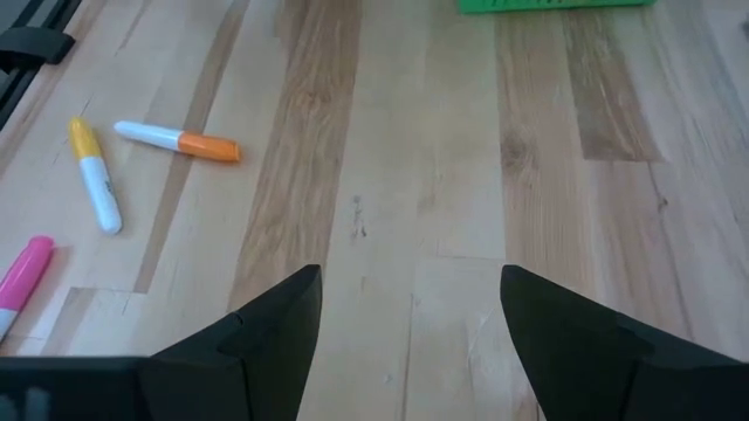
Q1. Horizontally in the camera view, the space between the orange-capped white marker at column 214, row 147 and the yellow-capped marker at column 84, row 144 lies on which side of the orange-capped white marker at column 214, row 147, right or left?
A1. left

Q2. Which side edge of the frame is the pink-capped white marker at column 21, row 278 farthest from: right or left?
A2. right

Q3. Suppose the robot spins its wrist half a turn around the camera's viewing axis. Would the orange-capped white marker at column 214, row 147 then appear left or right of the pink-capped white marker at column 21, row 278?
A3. left

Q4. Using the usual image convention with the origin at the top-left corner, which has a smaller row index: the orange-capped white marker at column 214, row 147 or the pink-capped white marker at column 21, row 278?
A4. the orange-capped white marker

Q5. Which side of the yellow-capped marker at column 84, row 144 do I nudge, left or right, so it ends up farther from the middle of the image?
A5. right

